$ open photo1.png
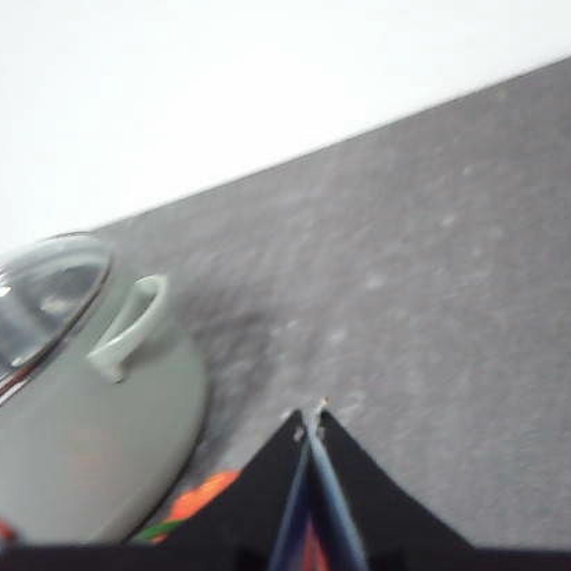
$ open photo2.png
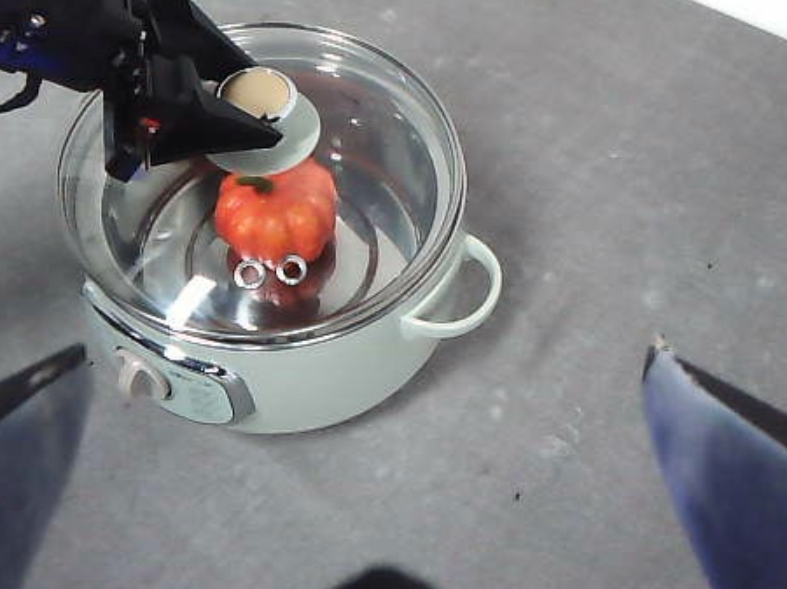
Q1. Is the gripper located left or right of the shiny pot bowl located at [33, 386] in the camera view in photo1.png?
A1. Right.

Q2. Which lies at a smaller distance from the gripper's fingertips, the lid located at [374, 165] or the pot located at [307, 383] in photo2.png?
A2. The pot.

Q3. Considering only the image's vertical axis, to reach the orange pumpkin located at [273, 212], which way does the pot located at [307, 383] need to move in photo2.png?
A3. Up.

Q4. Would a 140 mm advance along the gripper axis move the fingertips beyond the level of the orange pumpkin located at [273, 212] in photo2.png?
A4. No.

